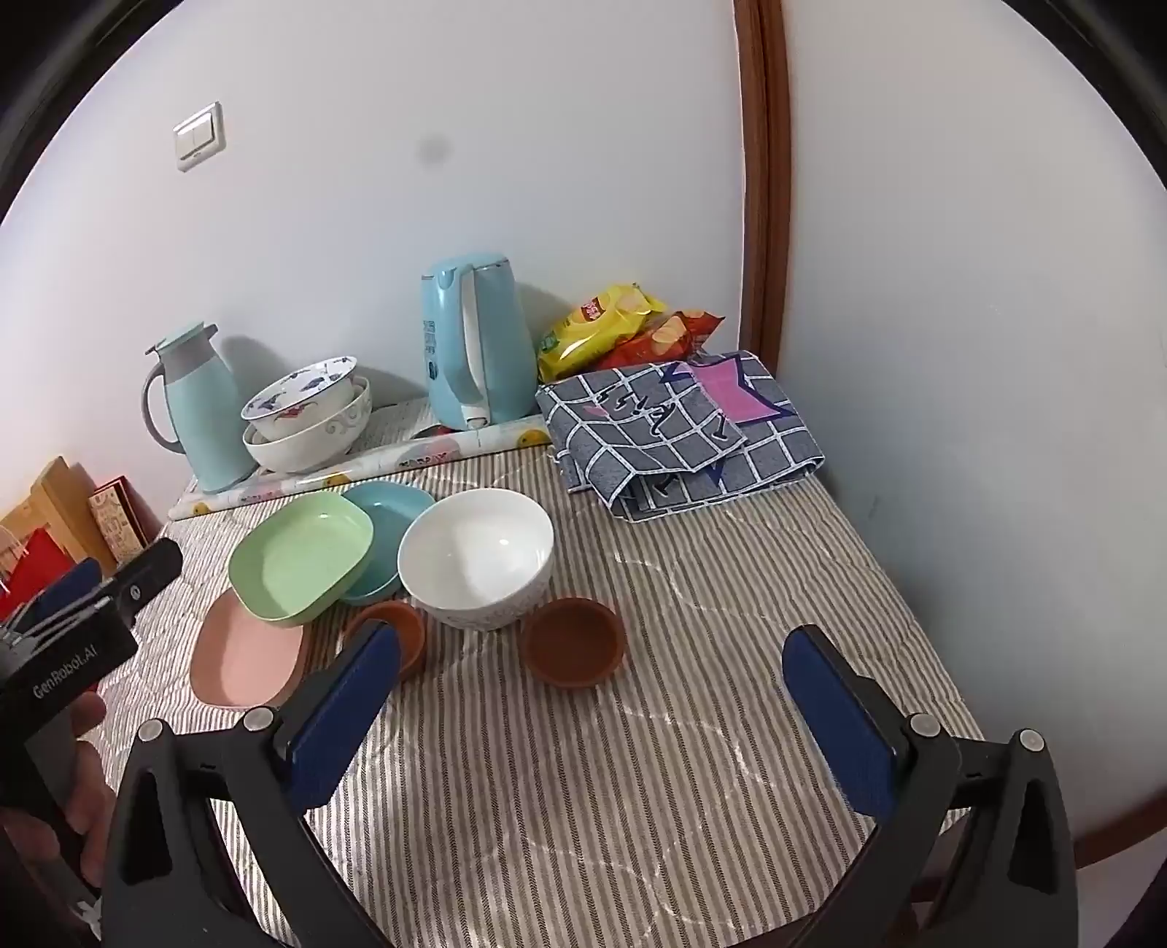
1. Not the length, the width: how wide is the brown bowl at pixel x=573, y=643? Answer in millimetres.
approximately 73 mm
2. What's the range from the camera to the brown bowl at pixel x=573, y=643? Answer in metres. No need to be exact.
approximately 0.31 m
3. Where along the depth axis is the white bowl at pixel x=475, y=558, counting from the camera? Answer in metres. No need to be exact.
approximately 0.37 m
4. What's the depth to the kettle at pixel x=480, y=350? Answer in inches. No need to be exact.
approximately 19 in
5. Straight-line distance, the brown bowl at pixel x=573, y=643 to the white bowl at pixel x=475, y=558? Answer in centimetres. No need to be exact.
approximately 12 cm
